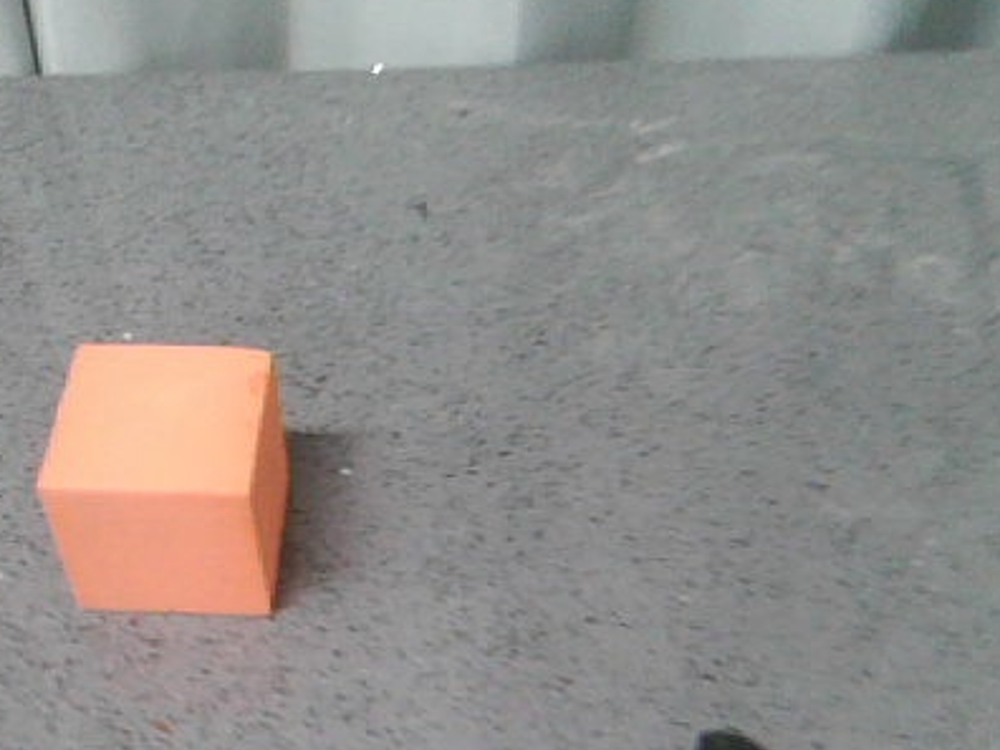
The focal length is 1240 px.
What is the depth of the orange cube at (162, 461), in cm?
38.2
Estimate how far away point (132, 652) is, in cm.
38.1
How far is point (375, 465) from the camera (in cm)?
42.6
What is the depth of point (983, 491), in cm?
40.6
